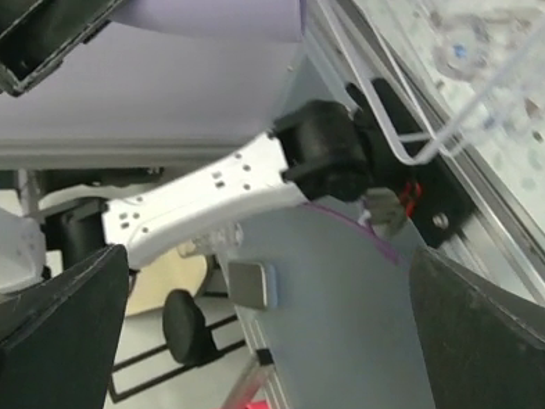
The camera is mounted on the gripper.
- Judging from the image, how far is the point at (182, 290) from the point at (27, 158)? I need it in cm. Just the number.
= 145.3
- Roughly how far is the point at (527, 388) from the point at (401, 57) in the actual scene? I need it in cm. Just the number.
= 54.5
- The point at (182, 290) — depth? I need it in cm. Just the number.
= 214.3
- How far is the point at (347, 394) to the point at (431, 273)? I need it in cm. Just the number.
= 62.2
